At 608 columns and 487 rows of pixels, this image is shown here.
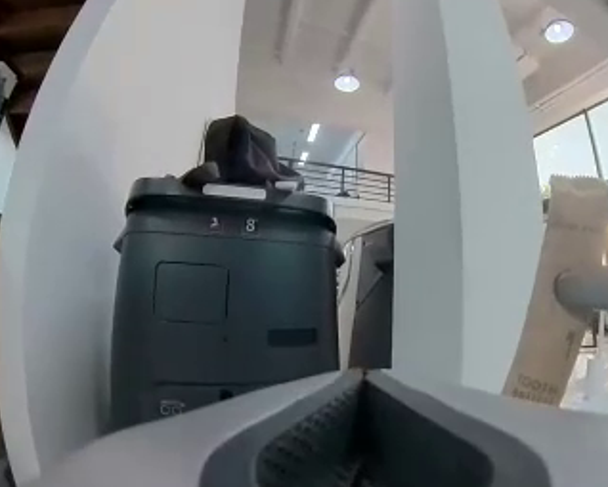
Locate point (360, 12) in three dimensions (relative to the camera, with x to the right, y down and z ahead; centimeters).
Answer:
(89.8, -445.7, 453.5)

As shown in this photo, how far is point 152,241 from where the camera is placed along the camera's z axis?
61.3 cm

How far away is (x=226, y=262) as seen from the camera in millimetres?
631

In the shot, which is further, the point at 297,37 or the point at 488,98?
the point at 297,37

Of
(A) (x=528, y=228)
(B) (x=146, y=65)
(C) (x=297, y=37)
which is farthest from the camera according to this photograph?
(C) (x=297, y=37)

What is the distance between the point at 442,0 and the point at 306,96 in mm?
6566

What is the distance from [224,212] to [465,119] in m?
0.52

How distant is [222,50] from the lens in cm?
195.5

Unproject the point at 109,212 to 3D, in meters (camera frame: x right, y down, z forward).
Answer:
(-0.566, -0.083, 0.788)

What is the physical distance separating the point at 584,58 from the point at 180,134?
663.9 cm

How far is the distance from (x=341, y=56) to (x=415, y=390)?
22.737 ft

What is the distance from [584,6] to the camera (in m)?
0.82

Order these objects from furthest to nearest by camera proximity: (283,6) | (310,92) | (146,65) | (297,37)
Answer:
(310,92)
(297,37)
(283,6)
(146,65)

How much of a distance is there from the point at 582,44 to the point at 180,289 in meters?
6.82

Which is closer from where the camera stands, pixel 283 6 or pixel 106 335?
pixel 106 335

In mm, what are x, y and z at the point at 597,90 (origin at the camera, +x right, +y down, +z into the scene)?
(5353, -2935, 3244)

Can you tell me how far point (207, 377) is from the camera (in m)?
0.59

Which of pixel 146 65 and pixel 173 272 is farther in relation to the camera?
pixel 146 65

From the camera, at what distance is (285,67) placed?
6.04 m

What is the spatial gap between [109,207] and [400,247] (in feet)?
2.63

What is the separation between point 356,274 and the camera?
1102mm

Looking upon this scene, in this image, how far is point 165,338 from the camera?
1.926ft

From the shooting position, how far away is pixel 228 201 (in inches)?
23.80
